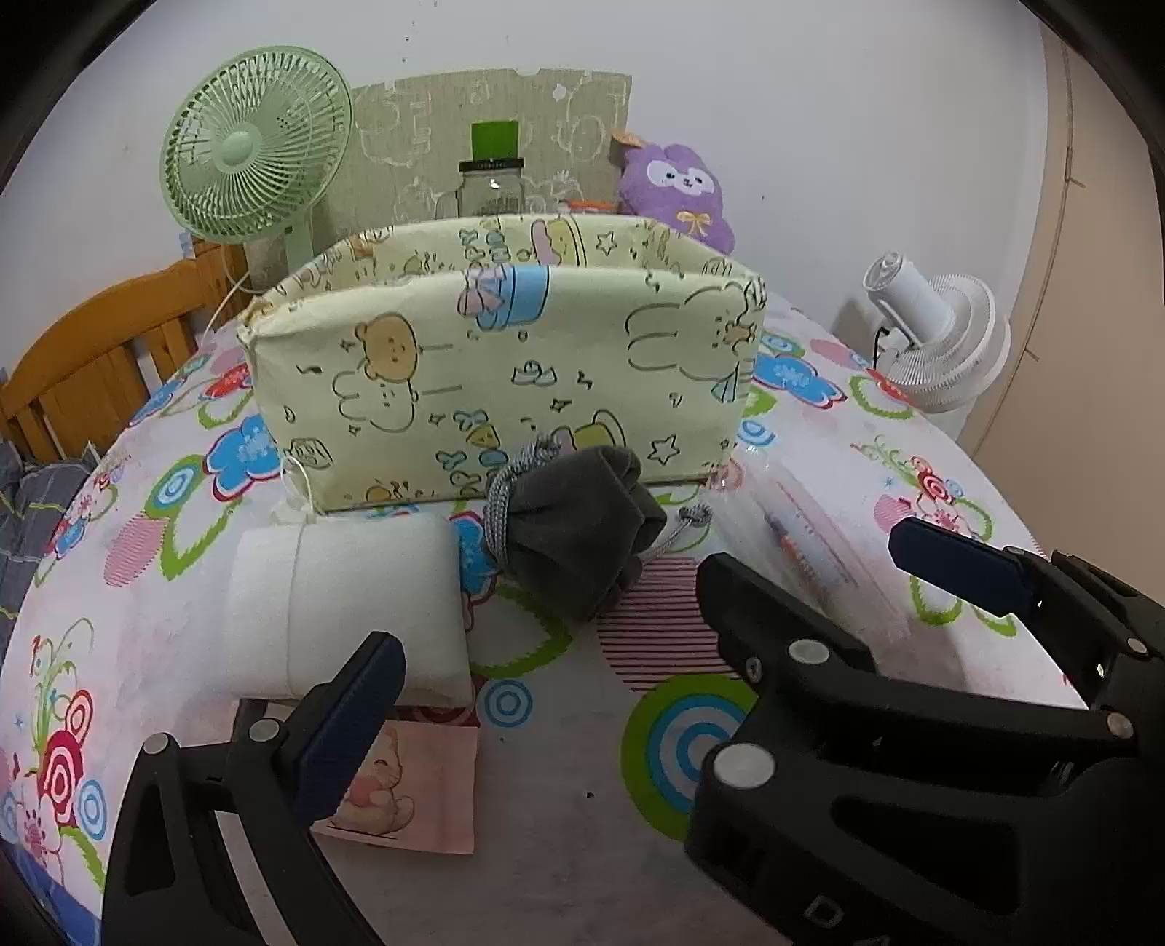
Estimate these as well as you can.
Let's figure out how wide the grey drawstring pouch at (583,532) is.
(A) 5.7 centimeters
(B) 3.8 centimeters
A
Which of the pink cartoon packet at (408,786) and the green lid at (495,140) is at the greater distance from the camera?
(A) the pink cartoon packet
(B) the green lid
B
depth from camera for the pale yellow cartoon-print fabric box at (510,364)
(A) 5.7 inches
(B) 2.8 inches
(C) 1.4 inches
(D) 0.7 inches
A
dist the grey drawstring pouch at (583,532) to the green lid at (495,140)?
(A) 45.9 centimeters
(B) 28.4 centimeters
A
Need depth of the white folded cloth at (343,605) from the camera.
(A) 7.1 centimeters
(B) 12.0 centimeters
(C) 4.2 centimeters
B
